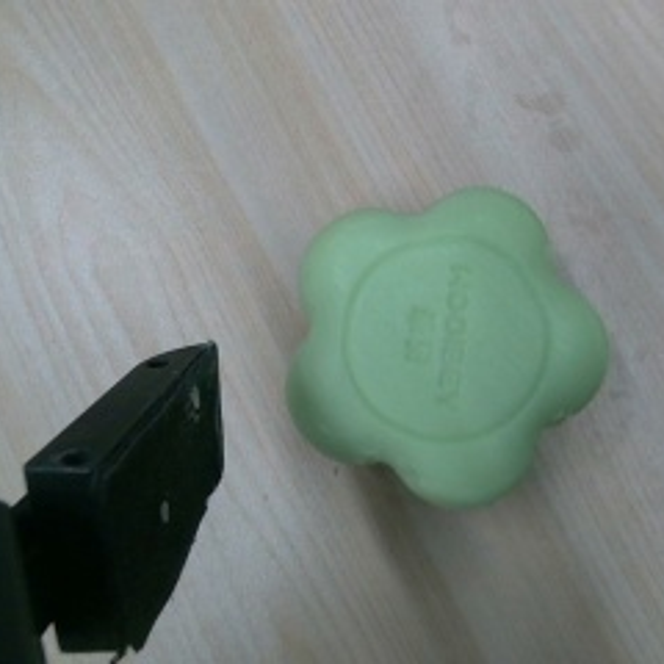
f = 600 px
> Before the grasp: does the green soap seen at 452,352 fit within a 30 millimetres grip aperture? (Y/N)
N
